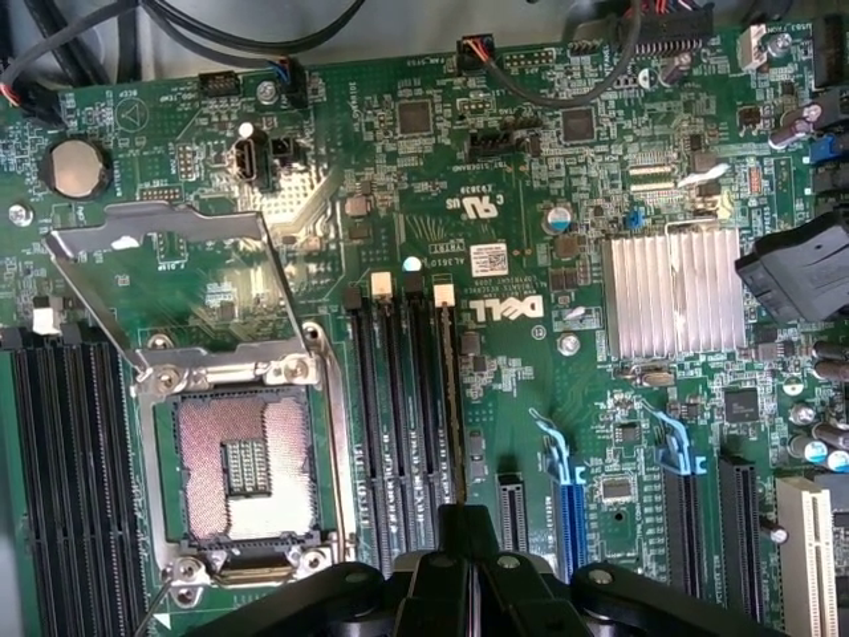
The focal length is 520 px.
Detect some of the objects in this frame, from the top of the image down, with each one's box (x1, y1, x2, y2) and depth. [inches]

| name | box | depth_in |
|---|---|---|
| black cable | [484, 0, 642, 110] | 6.0 |
| black cable | [24, 0, 109, 88] | 7.8 |
| black plastic connector | [617, 3, 715, 57] | 7.2 |
| black cable | [143, 4, 271, 69] | 5.2 |
| black cable | [117, 12, 142, 84] | 8.1 |
| green motherboard | [0, 23, 842, 636] | 7.6 |
| black plastic connector | [456, 35, 496, 74] | 7.0 |
| black plastic connector | [198, 70, 241, 98] | 7.4 |
| black plastic connector | [735, 208, 849, 322] | 4.8 |
| silver heatsink | [602, 230, 746, 358] | 7.1 |
| black memory slot | [346, 288, 393, 576] | 7.5 |
| black memory slot | [406, 293, 443, 548] | 7.4 |
| black memory slot | [379, 301, 419, 552] | 7.5 |
| black memory slot | [435, 305, 467, 503] | 7.4 |
| black memory slot | [11, 337, 146, 637] | 7.7 |
| black memory slot | [719, 455, 764, 621] | 7.2 |
| black memory slot | [665, 471, 704, 599] | 7.4 |
| white PCI slot | [776, 476, 838, 637] | 7.0 |

